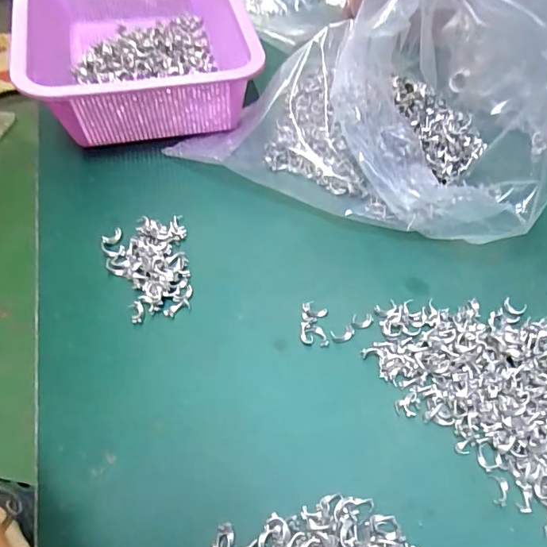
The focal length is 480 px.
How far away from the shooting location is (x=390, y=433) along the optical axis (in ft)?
1.073

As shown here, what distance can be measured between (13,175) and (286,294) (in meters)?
1.499

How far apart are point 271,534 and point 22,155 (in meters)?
1.657

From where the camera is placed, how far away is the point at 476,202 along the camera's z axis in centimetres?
44.4

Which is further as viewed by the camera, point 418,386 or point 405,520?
point 418,386

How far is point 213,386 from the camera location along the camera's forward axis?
355 millimetres

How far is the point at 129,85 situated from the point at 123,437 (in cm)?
29.4

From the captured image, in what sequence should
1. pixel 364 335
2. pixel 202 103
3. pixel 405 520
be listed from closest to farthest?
1. pixel 405 520
2. pixel 364 335
3. pixel 202 103

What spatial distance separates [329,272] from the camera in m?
0.414

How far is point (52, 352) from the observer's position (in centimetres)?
36.6

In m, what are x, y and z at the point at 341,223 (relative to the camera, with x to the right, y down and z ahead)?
(0.063, -0.043, 0.441)

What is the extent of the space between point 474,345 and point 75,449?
0.301 meters

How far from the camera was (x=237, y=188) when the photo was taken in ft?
1.575

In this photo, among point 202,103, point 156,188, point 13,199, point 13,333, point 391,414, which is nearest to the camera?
point 391,414

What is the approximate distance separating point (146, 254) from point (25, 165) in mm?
1416

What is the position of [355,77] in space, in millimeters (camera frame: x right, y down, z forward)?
(74, -169, 445)

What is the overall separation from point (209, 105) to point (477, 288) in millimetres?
339

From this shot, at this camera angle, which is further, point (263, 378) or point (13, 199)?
point (13, 199)

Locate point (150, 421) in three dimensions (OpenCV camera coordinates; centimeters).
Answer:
(-8.7, 10.8, 33.8)

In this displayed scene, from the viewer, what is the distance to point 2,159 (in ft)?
5.446

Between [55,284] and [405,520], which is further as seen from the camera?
[55,284]

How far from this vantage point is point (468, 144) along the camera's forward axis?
18.71 inches

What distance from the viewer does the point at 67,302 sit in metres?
0.397
